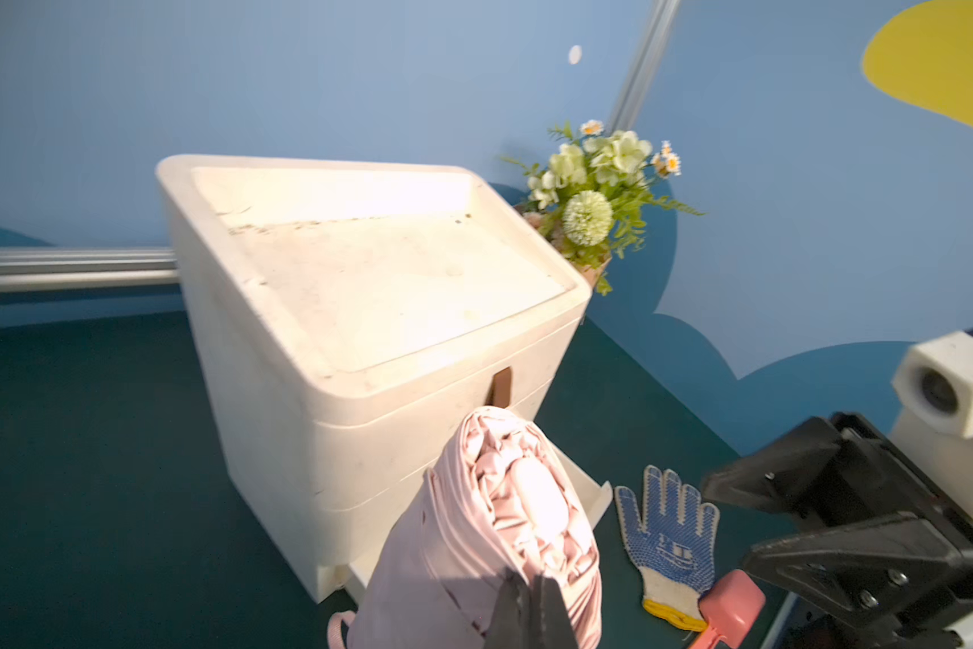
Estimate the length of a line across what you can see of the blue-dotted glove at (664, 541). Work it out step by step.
Real span ≈ 19.4 cm
Endpoints: (659, 616), (669, 469)
Span in pixels = √((669 − 659)² + (616 − 469)²) = 147 px
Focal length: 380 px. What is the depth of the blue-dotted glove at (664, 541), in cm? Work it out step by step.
Depth = focal length × real span ÷ span in pixels = 380 × 19.4 ÷ 147 = 50.1 cm
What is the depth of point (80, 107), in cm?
35.5
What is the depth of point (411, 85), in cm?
49.5
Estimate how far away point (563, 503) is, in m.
0.109
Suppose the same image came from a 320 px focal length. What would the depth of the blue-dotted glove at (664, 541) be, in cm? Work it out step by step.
Depth = focal length × real span ÷ span in pixels = 320 × 19.4 ÷ 147 = 42.2 cm
